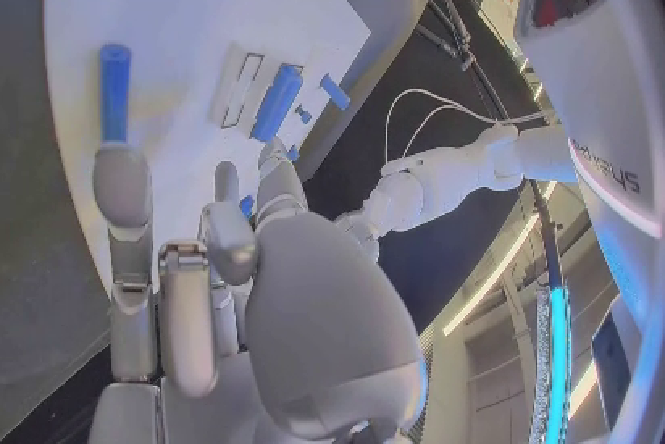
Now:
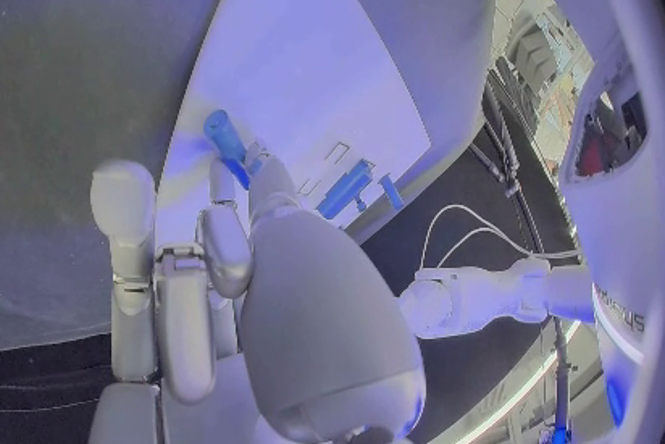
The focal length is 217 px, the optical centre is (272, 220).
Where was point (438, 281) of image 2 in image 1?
[405, 171]
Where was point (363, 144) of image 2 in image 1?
[283, 48]
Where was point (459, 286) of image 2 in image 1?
[427, 171]
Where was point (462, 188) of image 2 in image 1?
[415, 71]
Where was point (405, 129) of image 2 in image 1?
[334, 20]
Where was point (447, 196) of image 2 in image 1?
[401, 82]
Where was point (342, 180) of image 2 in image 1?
[269, 93]
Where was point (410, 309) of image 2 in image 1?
[382, 208]
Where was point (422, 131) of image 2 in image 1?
[354, 19]
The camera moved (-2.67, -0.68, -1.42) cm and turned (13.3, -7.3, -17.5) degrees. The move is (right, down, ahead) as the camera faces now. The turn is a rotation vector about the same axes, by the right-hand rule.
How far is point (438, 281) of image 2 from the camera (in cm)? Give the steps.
Match in image 1: (405, 171)
Lens distortion: too large to triangulate
Depth ≈ 32.6 cm
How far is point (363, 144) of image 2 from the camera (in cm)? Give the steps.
Match in image 1: (283, 48)
Lens distortion: too large to triangulate
Depth ≈ 19.9 cm
